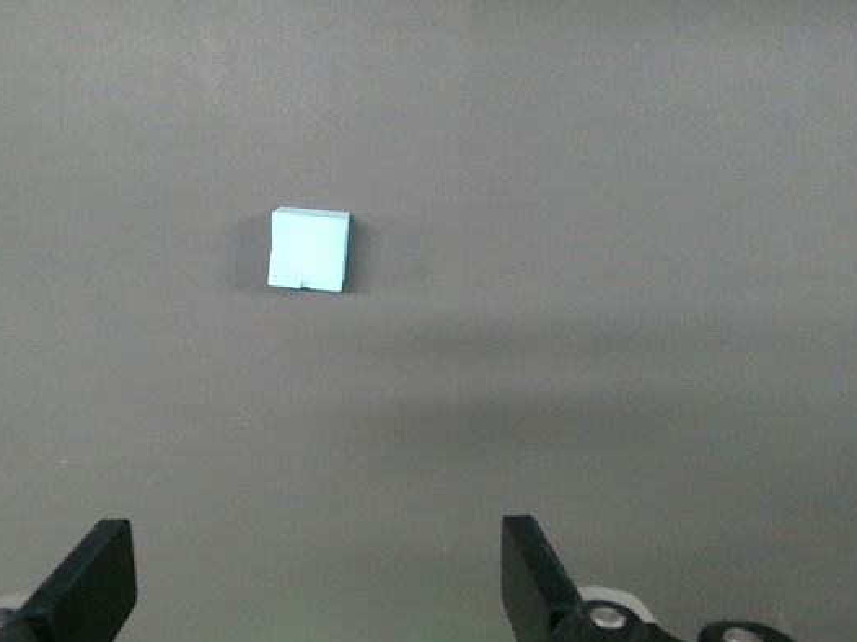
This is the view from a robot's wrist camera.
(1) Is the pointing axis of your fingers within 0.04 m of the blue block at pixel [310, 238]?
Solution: No
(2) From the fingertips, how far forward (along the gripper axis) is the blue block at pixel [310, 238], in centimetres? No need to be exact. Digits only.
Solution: 36
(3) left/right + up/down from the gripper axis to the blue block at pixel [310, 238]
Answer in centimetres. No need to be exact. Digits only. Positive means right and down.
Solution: -3, -10
